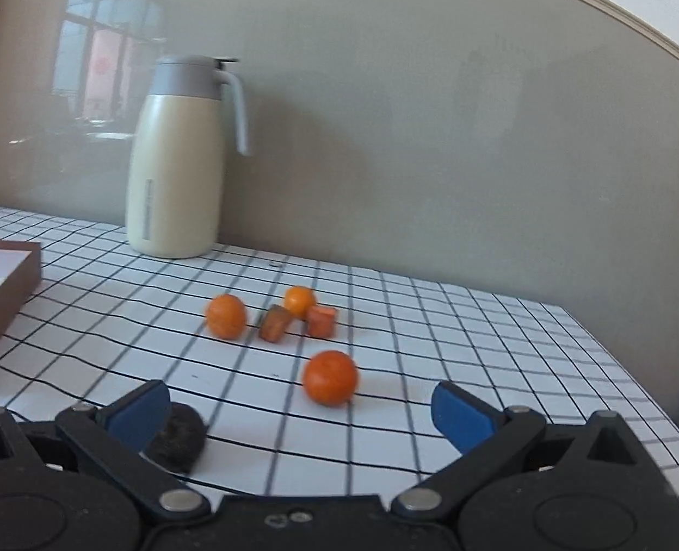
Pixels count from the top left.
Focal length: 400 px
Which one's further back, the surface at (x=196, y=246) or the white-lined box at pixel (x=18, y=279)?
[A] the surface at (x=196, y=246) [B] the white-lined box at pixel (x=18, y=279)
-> A
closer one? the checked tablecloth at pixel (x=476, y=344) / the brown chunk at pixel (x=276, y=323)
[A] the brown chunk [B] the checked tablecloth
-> A
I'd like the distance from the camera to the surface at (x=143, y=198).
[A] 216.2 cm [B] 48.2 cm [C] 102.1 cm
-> B
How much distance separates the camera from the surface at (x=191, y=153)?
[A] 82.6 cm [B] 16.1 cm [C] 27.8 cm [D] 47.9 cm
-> D
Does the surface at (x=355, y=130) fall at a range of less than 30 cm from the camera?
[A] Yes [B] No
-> B
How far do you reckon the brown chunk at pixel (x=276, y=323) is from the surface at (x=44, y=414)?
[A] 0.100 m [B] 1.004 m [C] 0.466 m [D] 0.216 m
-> D
